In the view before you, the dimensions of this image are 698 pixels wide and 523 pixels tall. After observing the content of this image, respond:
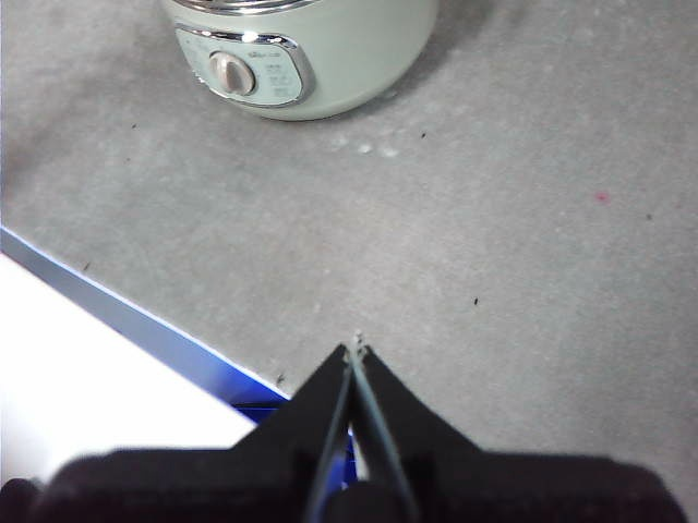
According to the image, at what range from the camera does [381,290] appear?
39.1 cm

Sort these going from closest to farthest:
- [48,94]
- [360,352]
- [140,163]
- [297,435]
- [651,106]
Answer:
[297,435] → [360,352] → [651,106] → [140,163] → [48,94]

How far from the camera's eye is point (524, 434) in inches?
13.10

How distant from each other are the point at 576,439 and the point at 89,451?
0.348m

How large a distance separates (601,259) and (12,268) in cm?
50.7

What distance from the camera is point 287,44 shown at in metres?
0.373

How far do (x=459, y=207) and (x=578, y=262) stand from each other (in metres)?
0.100

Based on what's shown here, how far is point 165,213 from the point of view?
455 mm

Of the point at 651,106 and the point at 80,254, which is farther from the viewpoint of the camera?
the point at 80,254

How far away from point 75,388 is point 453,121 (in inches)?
15.25

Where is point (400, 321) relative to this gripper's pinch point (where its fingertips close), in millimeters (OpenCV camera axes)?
(33, 22, 245)

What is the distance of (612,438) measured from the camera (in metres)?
0.323

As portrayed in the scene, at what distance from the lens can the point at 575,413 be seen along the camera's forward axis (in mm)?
332

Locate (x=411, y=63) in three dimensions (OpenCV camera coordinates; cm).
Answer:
(4.9, -17.9, 44.9)

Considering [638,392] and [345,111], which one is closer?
[638,392]

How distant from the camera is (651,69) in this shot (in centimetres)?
43.0

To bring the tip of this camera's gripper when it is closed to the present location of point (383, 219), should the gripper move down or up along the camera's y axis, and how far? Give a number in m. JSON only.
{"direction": "up", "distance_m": 0.060}

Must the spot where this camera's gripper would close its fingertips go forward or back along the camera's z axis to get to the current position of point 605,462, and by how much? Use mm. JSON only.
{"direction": "back", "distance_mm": 75}

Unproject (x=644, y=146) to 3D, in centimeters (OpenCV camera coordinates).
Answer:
(23.3, -9.2, 40.2)

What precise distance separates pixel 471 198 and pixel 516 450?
196mm

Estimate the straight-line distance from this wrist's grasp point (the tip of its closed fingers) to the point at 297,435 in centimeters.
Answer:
5.2

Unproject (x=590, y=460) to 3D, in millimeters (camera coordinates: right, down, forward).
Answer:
(28, 24, 58)

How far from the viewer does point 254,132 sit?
0.477 metres

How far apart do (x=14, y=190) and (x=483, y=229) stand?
1.504 feet

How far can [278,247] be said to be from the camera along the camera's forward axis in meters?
0.422

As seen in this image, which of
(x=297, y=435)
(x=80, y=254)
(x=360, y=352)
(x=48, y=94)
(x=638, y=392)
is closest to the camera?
(x=297, y=435)
